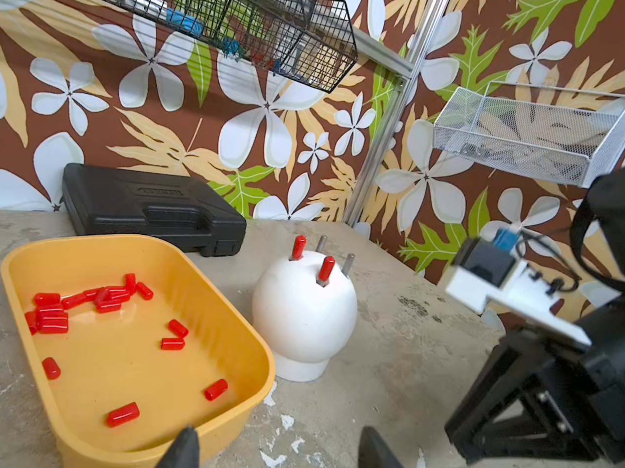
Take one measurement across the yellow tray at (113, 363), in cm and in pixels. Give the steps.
Physical size ≈ 16.1 cm
Edge pixels: (37, 387), (242, 317)
Size in the image = √((242 − 37)² + (387 − 317)²) = 217 px
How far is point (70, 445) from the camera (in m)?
0.180
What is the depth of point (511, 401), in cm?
22.9
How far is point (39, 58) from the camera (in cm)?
44.5
